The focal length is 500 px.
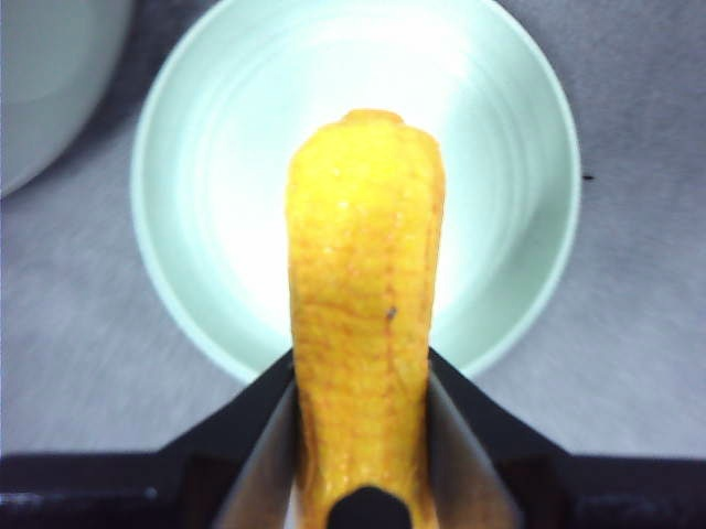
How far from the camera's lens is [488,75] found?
0.230 m

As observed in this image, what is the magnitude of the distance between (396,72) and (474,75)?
37 mm

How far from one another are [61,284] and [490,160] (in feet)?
0.747

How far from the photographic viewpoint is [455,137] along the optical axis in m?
0.239

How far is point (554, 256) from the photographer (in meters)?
0.222

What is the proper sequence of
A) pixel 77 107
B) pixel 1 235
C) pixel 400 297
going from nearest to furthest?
1. pixel 400 297
2. pixel 77 107
3. pixel 1 235

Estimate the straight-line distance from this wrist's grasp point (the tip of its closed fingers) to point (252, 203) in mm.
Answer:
138

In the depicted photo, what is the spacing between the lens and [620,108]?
0.782 feet

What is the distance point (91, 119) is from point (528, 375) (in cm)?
25.6

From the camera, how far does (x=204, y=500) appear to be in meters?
0.065

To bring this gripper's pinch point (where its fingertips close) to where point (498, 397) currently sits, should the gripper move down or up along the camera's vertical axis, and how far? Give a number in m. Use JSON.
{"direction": "down", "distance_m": 0.042}

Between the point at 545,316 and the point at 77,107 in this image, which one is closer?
the point at 77,107

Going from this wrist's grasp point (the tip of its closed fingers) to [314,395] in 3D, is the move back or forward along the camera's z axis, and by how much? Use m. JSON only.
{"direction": "back", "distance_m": 0.032}

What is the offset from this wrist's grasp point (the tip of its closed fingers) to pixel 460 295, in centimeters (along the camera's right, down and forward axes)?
(4.9, -1.0, 11.1)

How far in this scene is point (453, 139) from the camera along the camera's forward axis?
23.9 centimetres

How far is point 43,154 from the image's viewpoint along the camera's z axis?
21.6cm

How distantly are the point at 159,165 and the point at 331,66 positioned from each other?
3.70 inches

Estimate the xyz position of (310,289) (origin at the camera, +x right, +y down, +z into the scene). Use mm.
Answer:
(-10, 5, 98)

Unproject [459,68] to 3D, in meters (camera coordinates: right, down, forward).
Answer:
(0.046, -0.091, 0.233)

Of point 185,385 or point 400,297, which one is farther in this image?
point 185,385

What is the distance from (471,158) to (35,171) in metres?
0.198

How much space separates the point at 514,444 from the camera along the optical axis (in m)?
0.084

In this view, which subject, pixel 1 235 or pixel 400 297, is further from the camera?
pixel 1 235

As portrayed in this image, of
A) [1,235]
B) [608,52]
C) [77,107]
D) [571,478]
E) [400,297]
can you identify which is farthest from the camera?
[1,235]

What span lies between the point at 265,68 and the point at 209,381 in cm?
16.0

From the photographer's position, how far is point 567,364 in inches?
9.72

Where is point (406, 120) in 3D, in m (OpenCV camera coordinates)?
(0.022, -0.069, 0.241)
